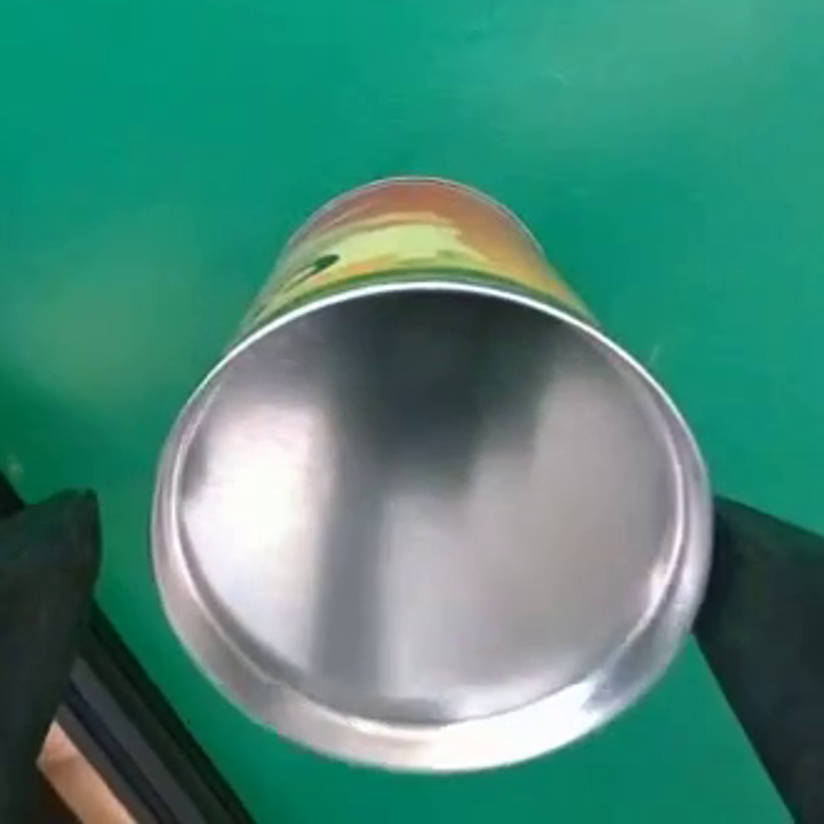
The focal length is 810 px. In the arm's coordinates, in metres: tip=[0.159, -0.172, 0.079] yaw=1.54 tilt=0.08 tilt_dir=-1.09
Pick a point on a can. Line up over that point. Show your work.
Can: pixel (430, 525)
Going straight down, the gripper lands at: (389, 523)
Offset right in the image ≈ 0.005 m
Offset up in the image ≈ 0.007 m
Image right, in the arm's axes = (cos(yaw), sin(yaw)) = (cos(1.54), sin(1.54)) = (0.031, 1.000)
Image up, in the arm's axes = (-sin(yaw), cos(yaw)) = (-1.000, 0.031)
Move = offset right × image right + offset up × image up = 0.005 × (0.031, 1.000) + 0.007 × (-1.000, 0.031) = (-0.007, 0.005) m
New position = tip + move = (0.159, -0.172) + (-0.007, 0.005) = (0.152, -0.167) m
Distance to move = √((-0.007)² + 0.005²) = 0.009 m
Lined up to begin with (within 0.02 m)? 0.009 < 0.02, so yes
